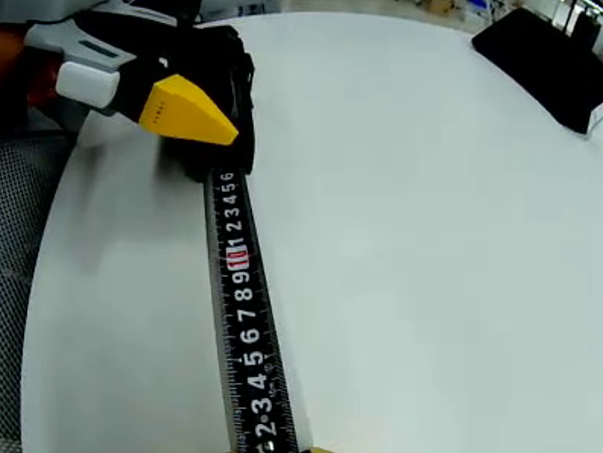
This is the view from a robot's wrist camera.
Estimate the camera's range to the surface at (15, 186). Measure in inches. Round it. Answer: approximately 7 inches
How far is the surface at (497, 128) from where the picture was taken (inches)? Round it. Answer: approximately 10 inches
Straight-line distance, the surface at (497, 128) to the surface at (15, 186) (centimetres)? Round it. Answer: approximately 42 centimetres
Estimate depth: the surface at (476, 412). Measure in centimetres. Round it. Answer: approximately 12 centimetres
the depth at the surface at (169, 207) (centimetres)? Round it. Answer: approximately 19 centimetres
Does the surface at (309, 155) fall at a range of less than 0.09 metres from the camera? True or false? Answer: false
